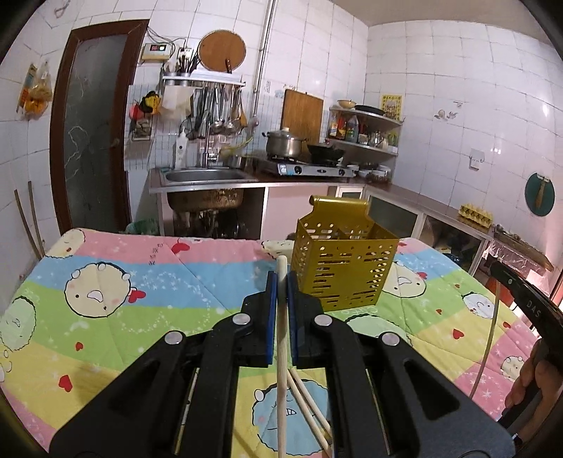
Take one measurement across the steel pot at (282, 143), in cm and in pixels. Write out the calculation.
Physical size ≈ 23.1 cm
Opposite edges: (267, 142), (302, 143)
Size in pixels = √((302 - 267)² + (143 - 142)²) = 35 px
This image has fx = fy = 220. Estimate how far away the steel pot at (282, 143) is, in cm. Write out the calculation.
Distance = focal length · physical size / size in pixels = 220 · 23.1 / 35 = 145.2 cm
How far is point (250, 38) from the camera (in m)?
1.205
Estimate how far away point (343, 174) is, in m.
1.546
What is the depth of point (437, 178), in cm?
155.8
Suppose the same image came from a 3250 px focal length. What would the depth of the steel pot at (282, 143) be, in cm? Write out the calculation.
Distance = focal length · physical size / size in pixels = 3250 · 23.1 / 35 = 2145.0 cm
